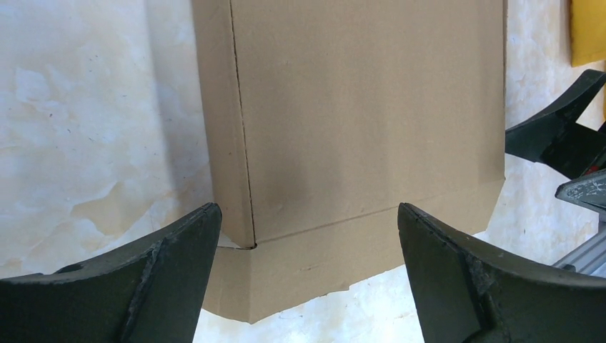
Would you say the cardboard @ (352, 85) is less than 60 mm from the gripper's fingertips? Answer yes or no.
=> No.
